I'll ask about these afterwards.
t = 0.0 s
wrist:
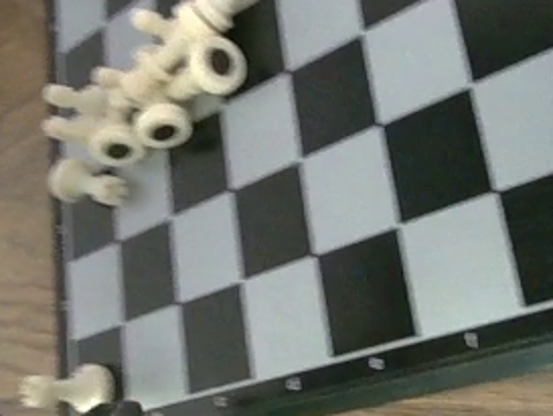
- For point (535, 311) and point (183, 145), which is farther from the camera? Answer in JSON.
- {"result": "point (183, 145)"}
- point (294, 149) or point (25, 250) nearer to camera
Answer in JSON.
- {"result": "point (294, 149)"}
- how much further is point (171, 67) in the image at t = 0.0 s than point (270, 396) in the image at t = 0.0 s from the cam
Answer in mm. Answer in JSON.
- {"result_mm": 39}
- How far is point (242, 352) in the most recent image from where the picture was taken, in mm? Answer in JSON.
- {"result_mm": 261}
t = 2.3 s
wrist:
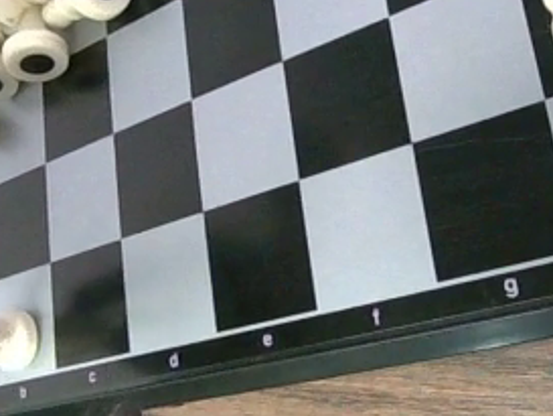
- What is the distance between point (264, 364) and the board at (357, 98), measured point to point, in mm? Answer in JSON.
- {"result_mm": 68}
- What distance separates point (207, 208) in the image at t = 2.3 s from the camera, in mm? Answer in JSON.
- {"result_mm": 212}
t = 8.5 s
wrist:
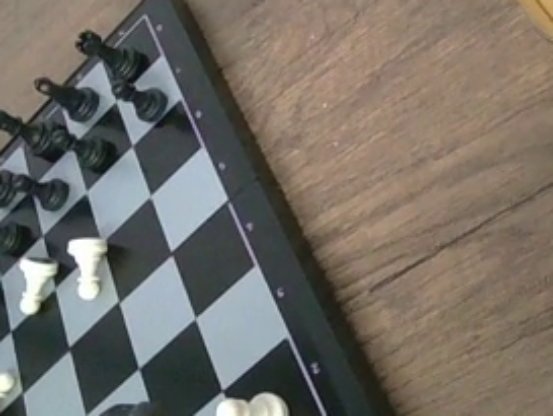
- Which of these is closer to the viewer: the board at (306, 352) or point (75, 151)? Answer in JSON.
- {"result": "board at (306, 352)"}
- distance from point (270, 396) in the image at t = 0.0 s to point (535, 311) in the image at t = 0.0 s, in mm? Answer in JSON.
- {"result_mm": 93}
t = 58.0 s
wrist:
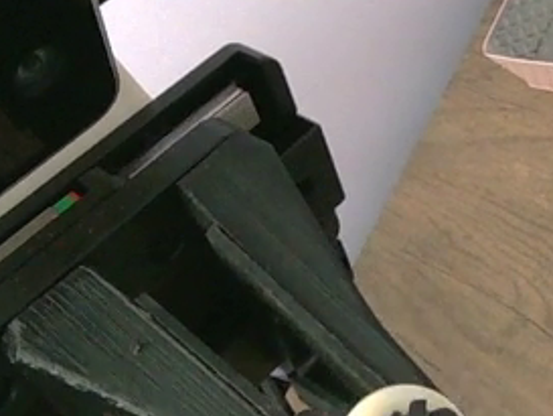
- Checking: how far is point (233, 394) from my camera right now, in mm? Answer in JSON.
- {"result_mm": 132}
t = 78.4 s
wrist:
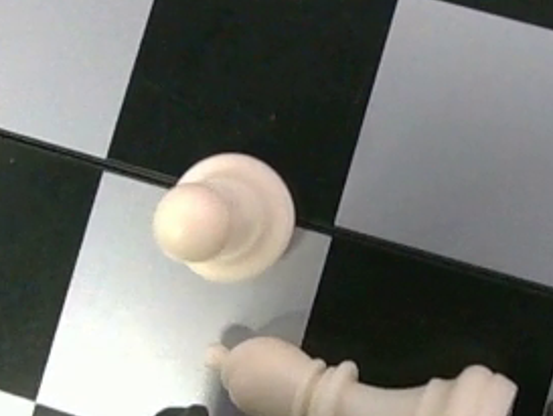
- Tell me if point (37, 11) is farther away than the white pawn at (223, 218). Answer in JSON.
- {"result": true}
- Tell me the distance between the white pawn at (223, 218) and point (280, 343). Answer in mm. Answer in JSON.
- {"result_mm": 26}
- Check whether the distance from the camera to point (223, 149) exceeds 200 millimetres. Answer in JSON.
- {"result": false}
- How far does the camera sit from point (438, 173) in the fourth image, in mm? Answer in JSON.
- {"result_mm": 658}
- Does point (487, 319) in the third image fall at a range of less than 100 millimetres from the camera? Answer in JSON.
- {"result": false}
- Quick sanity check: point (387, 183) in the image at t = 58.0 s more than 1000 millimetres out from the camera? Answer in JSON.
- {"result": false}
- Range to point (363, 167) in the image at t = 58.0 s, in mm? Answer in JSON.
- {"result_mm": 775}
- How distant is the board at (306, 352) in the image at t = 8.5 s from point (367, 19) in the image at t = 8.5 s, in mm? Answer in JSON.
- {"result_mm": 137}
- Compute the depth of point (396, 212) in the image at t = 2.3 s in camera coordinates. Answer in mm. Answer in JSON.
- {"result_mm": 176}
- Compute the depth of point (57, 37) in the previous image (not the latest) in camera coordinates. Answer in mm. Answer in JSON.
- {"result_mm": 121}
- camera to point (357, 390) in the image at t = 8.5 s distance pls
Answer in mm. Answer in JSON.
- {"result_mm": 248}
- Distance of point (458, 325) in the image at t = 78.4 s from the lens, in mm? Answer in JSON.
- {"result_mm": 99}
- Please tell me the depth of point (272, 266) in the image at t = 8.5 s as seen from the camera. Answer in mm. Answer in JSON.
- {"result_mm": 285}
